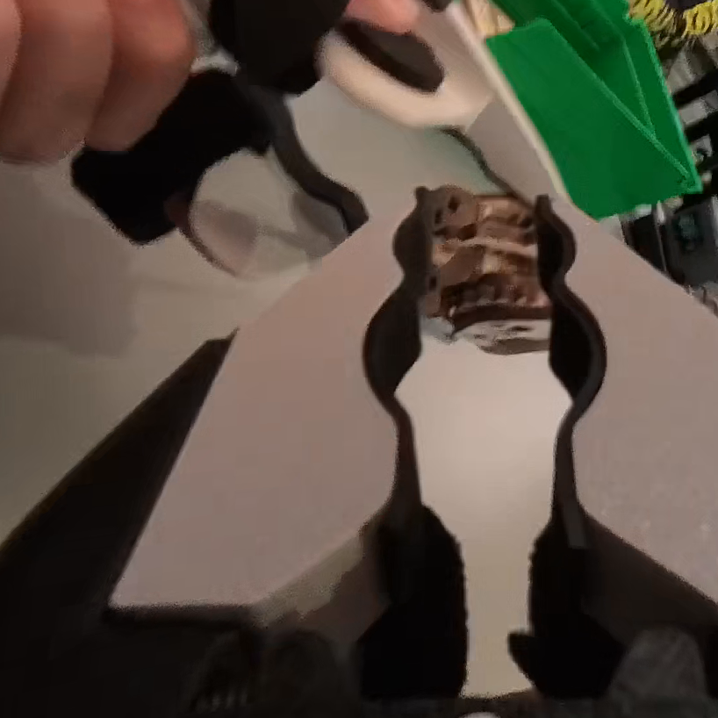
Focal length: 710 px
Of the green folded rack seen at (553,51) and pixel (281,207), the one farther from the camera is the green folded rack seen at (553,51).
Of pixel (74,623) and pixel (91,253), the one farther from the camera is pixel (91,253).
Of pixel (561,595) and pixel (99,56), the one farther from the camera is pixel (561,595).
